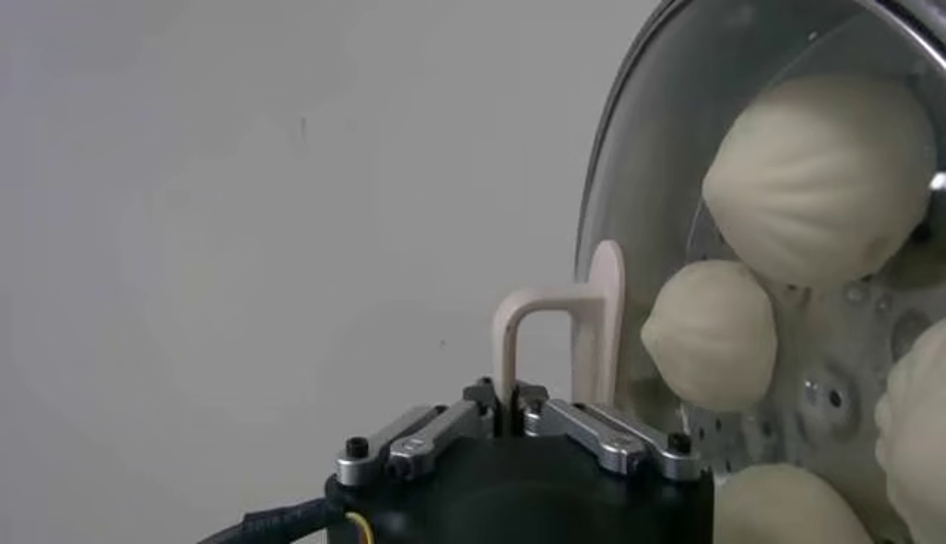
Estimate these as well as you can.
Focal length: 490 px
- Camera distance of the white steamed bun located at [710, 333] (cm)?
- 22.9 centimeters
